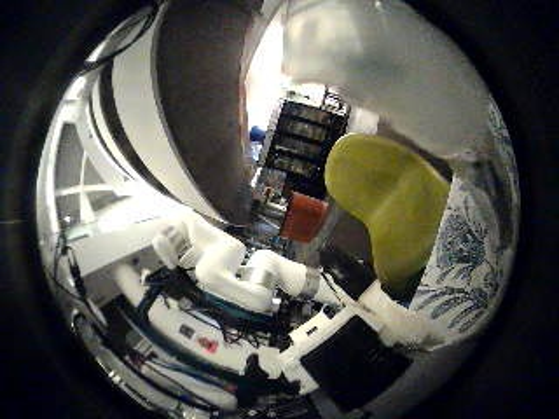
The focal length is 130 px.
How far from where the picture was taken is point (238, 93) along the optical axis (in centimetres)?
192.4

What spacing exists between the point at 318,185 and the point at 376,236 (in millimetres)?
3102

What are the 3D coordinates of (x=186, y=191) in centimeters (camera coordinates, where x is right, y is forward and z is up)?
(-180.1, 229.3, 30.3)

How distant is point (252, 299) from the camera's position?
25.2 centimetres

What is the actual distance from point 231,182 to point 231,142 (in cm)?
100.6

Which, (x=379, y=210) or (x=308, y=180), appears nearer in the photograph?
(x=379, y=210)

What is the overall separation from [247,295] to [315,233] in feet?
9.502

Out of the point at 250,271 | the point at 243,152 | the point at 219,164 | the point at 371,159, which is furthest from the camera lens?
the point at 243,152

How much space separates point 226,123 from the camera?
2082 mm

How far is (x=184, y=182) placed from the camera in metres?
1.974

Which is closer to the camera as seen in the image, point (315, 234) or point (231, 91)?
point (231, 91)

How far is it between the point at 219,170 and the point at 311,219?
217.9 cm

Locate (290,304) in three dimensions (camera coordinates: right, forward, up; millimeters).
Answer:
(55, 483, -415)

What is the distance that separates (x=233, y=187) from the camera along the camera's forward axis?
3.343 m

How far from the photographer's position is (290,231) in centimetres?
303.0

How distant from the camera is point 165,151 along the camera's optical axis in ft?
4.265

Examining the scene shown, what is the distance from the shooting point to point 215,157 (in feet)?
7.412

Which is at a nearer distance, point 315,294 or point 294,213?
point 315,294

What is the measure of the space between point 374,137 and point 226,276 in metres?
0.735

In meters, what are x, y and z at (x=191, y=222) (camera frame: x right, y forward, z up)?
(-0.252, 0.346, -0.047)

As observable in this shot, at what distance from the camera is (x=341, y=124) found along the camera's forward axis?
2.787 meters

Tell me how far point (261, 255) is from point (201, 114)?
2091 millimetres

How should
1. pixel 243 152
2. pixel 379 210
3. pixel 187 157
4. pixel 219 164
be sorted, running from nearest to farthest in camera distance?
pixel 379 210, pixel 187 157, pixel 219 164, pixel 243 152
